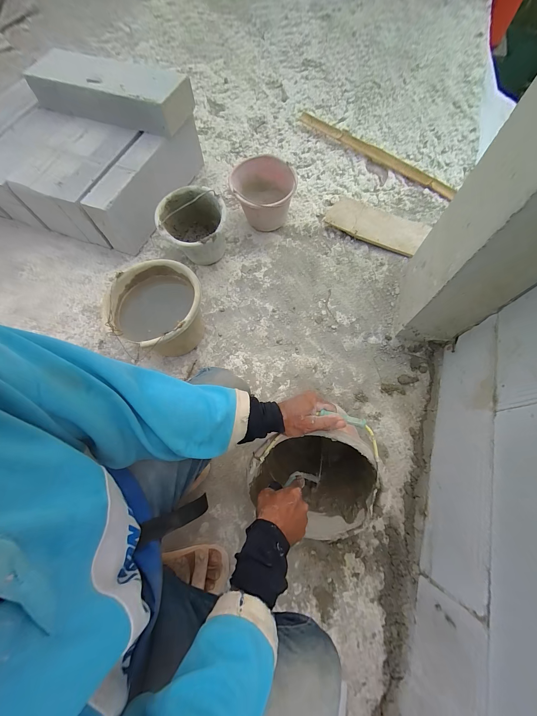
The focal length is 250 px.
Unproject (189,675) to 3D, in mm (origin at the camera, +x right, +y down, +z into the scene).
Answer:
(-79, 319, 252)

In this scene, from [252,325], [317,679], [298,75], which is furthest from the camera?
[298,75]

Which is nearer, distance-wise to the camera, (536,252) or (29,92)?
(536,252)

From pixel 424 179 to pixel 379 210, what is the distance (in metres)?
0.290

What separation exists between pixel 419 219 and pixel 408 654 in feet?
4.307

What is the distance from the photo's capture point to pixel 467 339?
66.8cm

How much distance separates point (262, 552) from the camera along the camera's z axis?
0.347 m

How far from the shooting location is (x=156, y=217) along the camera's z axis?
0.818 meters

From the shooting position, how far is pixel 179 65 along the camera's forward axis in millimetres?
1549

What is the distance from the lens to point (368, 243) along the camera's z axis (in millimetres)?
963

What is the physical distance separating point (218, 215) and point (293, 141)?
72.0cm

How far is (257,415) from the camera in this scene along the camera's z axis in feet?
1.386

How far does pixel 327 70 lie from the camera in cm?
153.7

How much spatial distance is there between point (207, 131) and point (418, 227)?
1133mm

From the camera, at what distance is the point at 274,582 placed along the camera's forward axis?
0.335 m

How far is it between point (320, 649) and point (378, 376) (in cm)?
61.3

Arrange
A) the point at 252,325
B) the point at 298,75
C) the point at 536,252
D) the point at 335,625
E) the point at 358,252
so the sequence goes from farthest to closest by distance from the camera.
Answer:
the point at 298,75 > the point at 358,252 > the point at 252,325 > the point at 335,625 > the point at 536,252

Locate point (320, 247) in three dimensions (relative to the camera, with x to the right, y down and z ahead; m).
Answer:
(0.204, -0.428, 0.975)

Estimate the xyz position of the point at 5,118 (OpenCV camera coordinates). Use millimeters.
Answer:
(-994, -902, 947)

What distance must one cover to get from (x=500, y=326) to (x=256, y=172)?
93.1 cm

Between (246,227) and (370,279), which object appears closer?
(370,279)

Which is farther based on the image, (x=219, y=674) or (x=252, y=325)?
(x=252, y=325)

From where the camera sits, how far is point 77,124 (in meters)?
0.954
